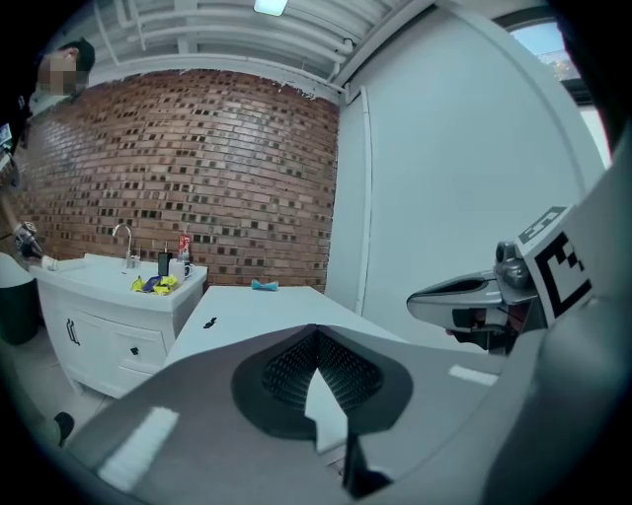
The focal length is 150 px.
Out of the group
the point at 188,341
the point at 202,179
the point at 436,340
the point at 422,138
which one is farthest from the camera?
the point at 202,179

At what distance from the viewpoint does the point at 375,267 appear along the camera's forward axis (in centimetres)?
74.0

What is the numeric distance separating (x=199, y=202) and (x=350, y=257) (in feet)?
3.305

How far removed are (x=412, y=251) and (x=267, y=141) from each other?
1.151m

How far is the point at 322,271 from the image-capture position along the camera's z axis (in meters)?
1.140

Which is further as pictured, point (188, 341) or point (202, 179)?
point (202, 179)

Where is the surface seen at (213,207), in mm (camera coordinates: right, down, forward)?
(-628, -273, 797)

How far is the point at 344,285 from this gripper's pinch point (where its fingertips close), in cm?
88.7

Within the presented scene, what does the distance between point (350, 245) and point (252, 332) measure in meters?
0.753

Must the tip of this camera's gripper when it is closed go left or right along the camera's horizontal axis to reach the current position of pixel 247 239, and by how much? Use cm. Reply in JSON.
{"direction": "left", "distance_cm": 44.2}

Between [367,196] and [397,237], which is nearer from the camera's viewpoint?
[397,237]

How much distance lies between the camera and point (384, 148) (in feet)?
2.333

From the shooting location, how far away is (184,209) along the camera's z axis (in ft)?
2.351

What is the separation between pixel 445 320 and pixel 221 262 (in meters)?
1.016

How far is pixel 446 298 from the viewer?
0.110m

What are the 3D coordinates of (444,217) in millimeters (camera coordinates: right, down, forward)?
(493, -131, 456)

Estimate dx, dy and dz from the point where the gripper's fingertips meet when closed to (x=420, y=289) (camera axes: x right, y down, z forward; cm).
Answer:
(41.9, 10.1, 41.6)

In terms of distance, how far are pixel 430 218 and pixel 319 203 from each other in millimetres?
771

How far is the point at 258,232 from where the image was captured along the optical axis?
92.5cm

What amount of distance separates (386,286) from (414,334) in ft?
0.829

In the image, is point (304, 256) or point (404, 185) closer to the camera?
point (404, 185)

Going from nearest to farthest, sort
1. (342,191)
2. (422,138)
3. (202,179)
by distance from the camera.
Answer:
(422,138) < (202,179) < (342,191)

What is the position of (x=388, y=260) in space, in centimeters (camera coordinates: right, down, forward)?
(35.3, 4.5, 67.7)

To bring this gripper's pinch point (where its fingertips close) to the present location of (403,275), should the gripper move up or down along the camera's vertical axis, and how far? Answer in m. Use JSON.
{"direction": "down", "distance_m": 0.053}

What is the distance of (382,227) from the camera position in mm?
721

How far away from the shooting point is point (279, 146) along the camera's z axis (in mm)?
946

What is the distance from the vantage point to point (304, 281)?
108.1 cm
